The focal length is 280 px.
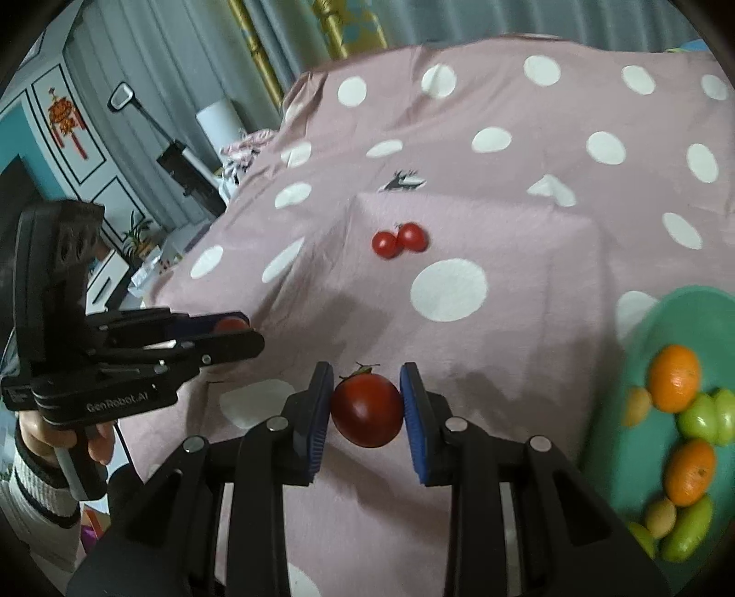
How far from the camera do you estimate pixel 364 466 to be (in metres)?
0.163

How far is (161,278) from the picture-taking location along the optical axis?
0.444 metres

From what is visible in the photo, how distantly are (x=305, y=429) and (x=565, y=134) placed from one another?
50.6cm

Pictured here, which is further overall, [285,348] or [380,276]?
[380,276]

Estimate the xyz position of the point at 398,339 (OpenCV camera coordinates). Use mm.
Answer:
(23, 32, 224)

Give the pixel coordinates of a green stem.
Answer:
[365,370]

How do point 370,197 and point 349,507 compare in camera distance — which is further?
point 370,197

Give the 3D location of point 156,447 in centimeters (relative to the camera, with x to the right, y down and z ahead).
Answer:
(-22.4, 15.5, 20.2)

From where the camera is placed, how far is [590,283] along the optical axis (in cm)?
16.1

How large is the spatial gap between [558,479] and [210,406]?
239mm

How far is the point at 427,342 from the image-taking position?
213 millimetres

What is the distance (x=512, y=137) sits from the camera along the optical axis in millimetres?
352

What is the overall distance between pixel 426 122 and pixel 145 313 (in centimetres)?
52.9

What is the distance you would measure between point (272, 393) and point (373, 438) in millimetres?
149

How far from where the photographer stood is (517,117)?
0.350 metres

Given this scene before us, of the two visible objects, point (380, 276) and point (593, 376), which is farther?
point (380, 276)

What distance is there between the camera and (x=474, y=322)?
20.9 cm

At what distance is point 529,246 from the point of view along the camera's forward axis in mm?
224
